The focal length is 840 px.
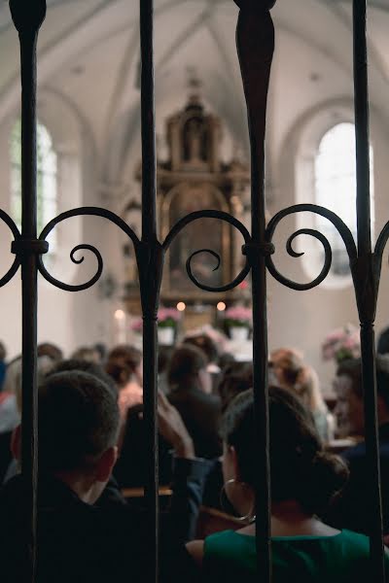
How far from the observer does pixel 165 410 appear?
250 centimetres

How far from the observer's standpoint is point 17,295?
14.1 m

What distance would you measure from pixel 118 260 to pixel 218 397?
472 inches

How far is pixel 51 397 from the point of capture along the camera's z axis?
1.81 meters

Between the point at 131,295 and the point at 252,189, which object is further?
the point at 131,295

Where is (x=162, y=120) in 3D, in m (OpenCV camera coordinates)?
(-0.65, -3.56, 17.50)

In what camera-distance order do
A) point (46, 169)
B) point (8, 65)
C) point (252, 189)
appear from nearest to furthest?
point (252, 189) → point (8, 65) → point (46, 169)

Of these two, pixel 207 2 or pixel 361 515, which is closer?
pixel 361 515

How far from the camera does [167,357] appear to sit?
6.22 m

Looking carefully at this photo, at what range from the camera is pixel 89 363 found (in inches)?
122

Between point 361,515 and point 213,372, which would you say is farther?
point 213,372

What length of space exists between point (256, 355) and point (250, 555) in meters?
0.52

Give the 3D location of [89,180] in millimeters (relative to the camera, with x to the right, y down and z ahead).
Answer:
(-1992, -2122, 16094)

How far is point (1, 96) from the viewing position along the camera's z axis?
1341 cm

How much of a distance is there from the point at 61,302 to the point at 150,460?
551 inches

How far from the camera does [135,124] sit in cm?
1681

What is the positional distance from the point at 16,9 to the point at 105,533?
3.15ft

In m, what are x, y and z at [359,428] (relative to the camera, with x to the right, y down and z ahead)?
(0.62, 0.51, 3.16)

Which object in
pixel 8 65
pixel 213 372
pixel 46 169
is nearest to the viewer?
pixel 213 372

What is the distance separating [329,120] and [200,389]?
39.6ft

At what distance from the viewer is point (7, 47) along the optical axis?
1288 centimetres

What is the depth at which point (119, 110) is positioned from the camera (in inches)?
623

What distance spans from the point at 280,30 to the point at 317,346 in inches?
226
